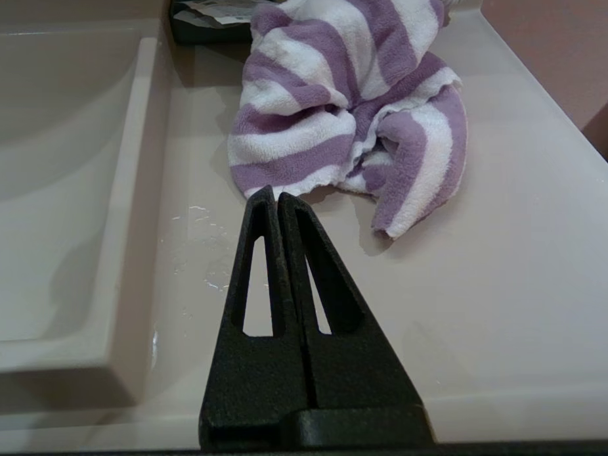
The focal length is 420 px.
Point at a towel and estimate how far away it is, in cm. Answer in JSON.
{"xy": [346, 107], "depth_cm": 32.0}
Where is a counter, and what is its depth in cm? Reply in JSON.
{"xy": [516, 279], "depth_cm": 26.9}
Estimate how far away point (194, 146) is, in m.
0.355
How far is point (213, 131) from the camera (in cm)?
36.4
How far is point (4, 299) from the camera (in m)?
0.318
